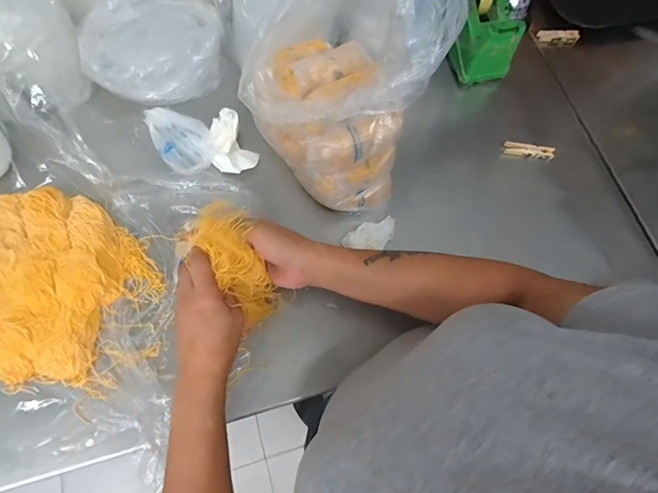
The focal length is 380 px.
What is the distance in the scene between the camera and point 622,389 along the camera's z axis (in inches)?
7.61

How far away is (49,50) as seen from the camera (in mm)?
472

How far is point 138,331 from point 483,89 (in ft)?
2.020

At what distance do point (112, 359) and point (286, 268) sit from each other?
0.239m

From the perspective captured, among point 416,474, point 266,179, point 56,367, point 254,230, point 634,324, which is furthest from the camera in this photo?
point 266,179

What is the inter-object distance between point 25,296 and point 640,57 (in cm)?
106.3

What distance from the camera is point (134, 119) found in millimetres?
549

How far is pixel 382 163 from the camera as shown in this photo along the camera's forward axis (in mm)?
460

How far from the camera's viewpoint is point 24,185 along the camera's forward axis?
1.673 feet

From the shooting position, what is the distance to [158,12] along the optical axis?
1.622 feet

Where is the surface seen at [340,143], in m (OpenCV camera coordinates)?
(0.013, -0.111, 0.407)

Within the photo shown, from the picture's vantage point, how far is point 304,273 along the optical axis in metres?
0.408

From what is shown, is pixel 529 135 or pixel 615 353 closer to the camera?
pixel 615 353

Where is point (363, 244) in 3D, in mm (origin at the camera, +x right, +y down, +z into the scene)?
(46, -3, 500)

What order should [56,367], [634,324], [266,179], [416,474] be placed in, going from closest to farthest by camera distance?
1. [416,474]
2. [634,324]
3. [56,367]
4. [266,179]

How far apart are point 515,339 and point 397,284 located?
15.1 centimetres

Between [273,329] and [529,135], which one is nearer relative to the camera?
[273,329]

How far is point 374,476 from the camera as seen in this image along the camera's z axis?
0.717 ft

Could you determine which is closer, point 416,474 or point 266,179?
point 416,474

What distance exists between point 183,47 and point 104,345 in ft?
1.293

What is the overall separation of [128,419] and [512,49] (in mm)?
701

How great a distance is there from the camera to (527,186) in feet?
1.896

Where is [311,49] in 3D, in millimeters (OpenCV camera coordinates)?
(-24, -263, 501)
